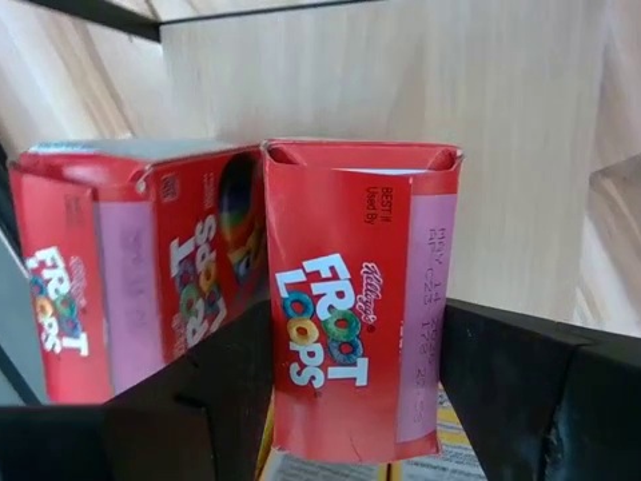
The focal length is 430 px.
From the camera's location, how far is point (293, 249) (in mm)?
88

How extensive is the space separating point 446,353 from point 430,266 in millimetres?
21

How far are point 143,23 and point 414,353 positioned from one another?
0.631 feet

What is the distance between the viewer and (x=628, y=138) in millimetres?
222

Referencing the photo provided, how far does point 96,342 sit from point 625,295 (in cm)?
26.6

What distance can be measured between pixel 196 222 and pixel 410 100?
0.12 metres

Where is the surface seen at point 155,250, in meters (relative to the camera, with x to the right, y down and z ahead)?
(-0.040, 0.002, 0.102)

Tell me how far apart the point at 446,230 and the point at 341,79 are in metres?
0.13

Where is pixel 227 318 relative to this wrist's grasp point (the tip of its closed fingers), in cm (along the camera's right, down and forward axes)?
(-3.9, 0.6, 3.3)

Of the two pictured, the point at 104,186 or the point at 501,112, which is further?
the point at 501,112

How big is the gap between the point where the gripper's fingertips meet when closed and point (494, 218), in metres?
0.12

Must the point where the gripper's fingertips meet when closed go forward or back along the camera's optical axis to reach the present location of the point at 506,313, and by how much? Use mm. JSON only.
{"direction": "back", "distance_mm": 23}

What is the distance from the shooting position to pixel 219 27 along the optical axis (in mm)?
202

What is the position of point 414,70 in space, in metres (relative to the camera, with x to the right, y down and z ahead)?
(0.041, -0.074, 0.190)

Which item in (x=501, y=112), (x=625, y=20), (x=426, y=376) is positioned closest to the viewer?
(x=426, y=376)

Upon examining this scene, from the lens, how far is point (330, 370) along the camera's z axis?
0.09m

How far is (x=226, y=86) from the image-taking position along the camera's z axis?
8.20 inches

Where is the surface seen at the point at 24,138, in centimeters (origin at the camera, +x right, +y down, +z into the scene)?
(-20.6, -7.1, 29.4)

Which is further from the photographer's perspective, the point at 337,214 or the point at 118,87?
the point at 118,87

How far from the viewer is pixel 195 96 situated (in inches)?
8.36

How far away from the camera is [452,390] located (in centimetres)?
9.2

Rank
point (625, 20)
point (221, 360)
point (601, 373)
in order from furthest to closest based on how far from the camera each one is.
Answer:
point (625, 20), point (221, 360), point (601, 373)

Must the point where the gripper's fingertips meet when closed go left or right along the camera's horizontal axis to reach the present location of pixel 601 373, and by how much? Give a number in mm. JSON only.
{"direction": "right", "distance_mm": 26}

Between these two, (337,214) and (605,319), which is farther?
(605,319)

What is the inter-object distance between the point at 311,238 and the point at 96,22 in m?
0.15

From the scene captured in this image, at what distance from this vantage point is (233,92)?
0.21 m

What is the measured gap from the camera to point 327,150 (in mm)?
84
